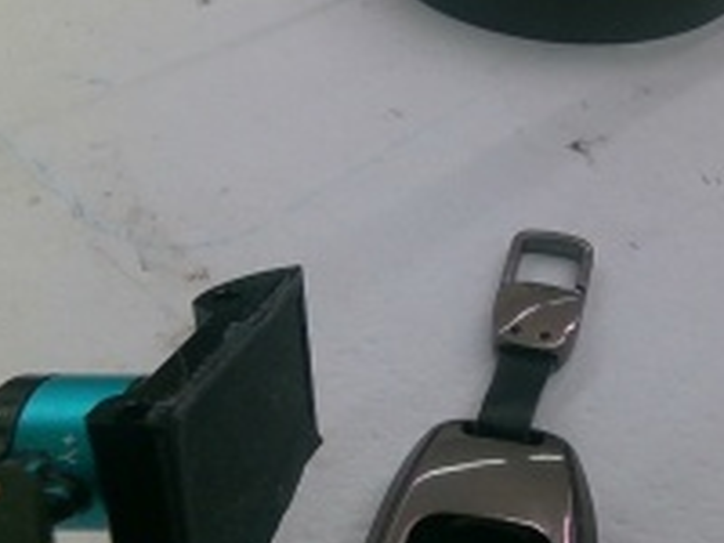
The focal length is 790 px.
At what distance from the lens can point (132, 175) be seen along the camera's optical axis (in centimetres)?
24.0

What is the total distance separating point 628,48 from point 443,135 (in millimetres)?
87

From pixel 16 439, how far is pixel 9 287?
0.448 ft

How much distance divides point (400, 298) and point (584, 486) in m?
0.074

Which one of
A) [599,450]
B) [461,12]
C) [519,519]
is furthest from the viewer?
[461,12]

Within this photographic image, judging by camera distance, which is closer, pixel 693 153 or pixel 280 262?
pixel 280 262

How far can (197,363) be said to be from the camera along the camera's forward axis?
82 mm

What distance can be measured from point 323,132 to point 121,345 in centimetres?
9.3

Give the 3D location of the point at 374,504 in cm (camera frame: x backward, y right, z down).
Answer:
(-15.8, 0.3, 4.7)

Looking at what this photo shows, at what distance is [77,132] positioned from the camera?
0.842 feet

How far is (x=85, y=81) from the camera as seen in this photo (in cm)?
27.6

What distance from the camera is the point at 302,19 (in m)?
0.299

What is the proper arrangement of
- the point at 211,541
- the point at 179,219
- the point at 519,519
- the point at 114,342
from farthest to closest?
1. the point at 179,219
2. the point at 114,342
3. the point at 519,519
4. the point at 211,541

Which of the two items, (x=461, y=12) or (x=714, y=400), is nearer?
(x=714, y=400)

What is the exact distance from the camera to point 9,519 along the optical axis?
6.6cm

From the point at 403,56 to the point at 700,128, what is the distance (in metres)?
0.104

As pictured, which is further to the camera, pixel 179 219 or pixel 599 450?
pixel 179 219

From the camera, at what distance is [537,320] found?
0.579ft

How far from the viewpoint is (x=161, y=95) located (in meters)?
0.268

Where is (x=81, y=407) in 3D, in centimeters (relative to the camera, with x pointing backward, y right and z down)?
(-8.4, -2.7, 1.4)

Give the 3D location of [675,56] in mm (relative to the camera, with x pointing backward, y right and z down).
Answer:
(-271, 112, -78)

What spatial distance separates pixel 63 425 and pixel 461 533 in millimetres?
76

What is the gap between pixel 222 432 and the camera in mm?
82
